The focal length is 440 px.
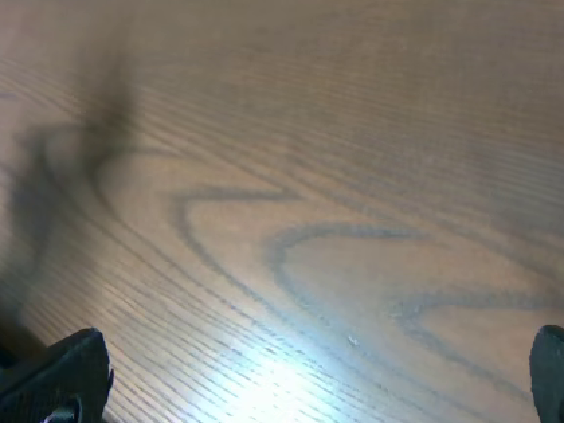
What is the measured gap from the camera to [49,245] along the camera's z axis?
1.310 feet

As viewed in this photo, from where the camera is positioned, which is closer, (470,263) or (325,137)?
(470,263)

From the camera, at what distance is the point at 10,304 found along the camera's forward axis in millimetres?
400

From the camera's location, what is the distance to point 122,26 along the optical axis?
1.443 feet

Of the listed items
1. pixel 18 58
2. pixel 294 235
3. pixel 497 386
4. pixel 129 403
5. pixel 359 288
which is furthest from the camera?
pixel 18 58

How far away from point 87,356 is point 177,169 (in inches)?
10.96

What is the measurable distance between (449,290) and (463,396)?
0.188ft

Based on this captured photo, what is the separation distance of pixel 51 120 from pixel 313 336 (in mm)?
346

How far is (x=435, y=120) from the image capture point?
0.913 feet

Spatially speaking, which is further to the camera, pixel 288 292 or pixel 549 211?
pixel 288 292

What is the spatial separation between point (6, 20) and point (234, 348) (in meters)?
0.498

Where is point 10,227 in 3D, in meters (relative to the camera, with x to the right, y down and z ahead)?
(-0.256, 0.015, 0.428)

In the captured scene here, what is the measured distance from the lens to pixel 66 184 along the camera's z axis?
411 mm

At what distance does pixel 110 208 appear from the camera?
37.9 centimetres

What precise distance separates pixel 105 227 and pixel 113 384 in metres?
0.125

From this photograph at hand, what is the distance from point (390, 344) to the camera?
0.837 ft

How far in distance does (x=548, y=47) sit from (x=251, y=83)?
21.3cm

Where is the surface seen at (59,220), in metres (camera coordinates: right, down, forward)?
(-0.197, 0.008, 0.402)

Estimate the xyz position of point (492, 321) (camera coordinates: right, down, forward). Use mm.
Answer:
(117, 61, 235)

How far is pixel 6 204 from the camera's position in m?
0.440

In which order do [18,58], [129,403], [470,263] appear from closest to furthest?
[470,263] < [129,403] < [18,58]

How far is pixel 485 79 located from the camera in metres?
0.270

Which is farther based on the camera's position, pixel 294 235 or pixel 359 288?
pixel 294 235
